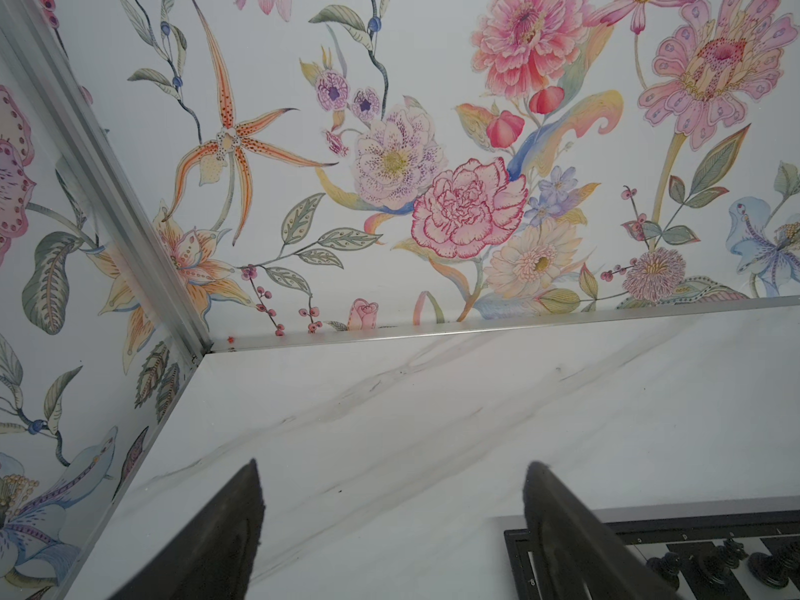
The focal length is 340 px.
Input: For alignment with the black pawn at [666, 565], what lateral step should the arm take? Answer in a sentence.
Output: With respect to the gripper tips, the lateral displacement of the black pawn at [666, 565] is 19.6 centimeters right.
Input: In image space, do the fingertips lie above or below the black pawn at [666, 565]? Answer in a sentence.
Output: The fingertips appear above the black pawn at [666, 565] in the photo.
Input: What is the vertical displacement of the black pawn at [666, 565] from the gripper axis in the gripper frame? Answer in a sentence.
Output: In the wrist camera image, the vertical offset of the black pawn at [666, 565] from the gripper's pointing line is 18.2 centimeters down.
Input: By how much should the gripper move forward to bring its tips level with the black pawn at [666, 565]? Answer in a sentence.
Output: Projected onto the approach axis, the distance from the fingertips to the black pawn at [666, 565] comes to 6.9 centimeters.
